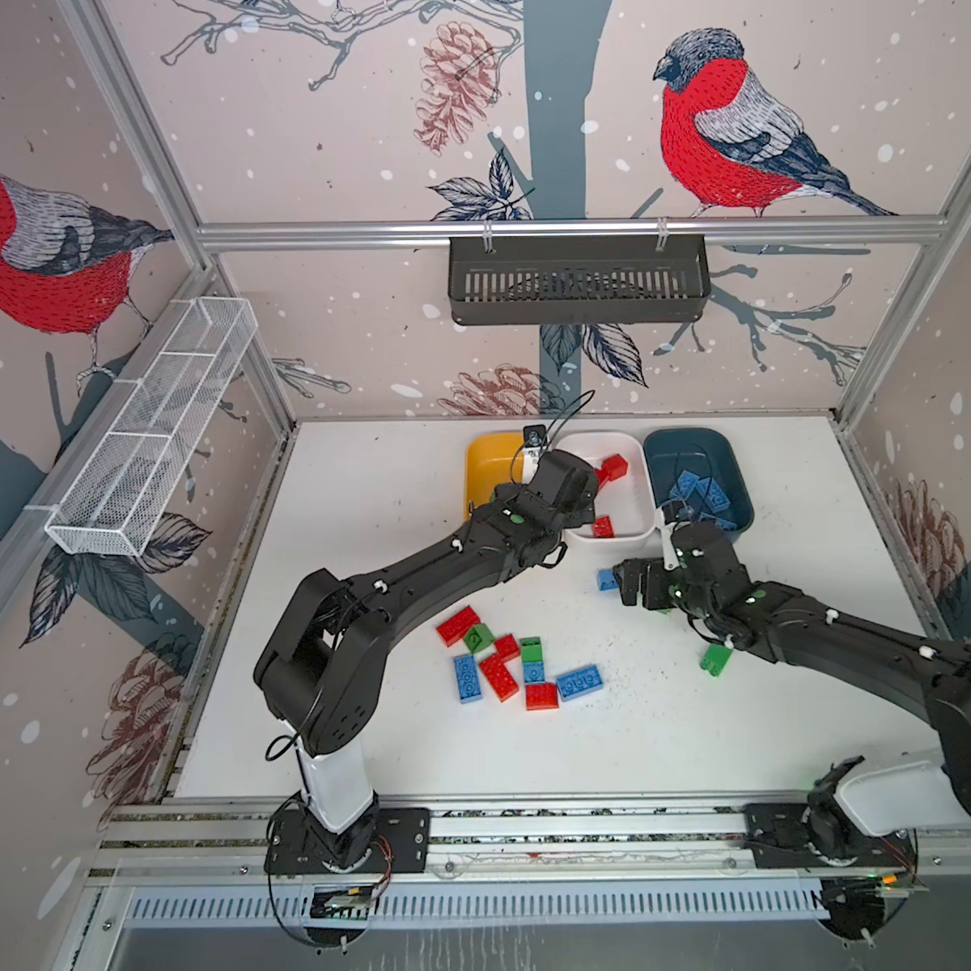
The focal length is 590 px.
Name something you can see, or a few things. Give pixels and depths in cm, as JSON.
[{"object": "blue lego", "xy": [468, 680], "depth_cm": 87.0}, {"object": "green lego", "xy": [531, 646], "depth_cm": 89.7}, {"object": "red lego lower diagonal", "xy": [494, 671], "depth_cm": 87.0}, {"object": "green lego", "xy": [479, 637], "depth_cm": 89.8}, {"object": "red lego", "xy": [453, 630], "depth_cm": 91.2}, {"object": "blue lego", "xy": [583, 680], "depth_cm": 86.1}]
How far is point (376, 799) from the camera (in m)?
0.66
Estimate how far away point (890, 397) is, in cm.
117.6
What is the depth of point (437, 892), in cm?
71.9
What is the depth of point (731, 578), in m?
0.69
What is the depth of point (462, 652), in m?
0.91
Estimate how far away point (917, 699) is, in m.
0.48
